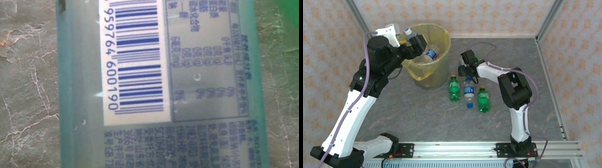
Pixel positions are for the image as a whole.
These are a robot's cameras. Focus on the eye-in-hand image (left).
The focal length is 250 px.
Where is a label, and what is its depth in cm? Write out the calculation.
Pixel: (160, 132)
Edges: (59, 102), (262, 93)
Size in the image = √((262 - 59)² + (102 - 93)²) = 203 px
Actual size ≈ 5.0 cm
Depth = focal length · actual size / size in the image = 250 · 5.0 / 203 = 6.2 cm
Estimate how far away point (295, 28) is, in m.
0.109
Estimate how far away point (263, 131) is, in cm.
6.1
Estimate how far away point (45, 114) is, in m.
0.117
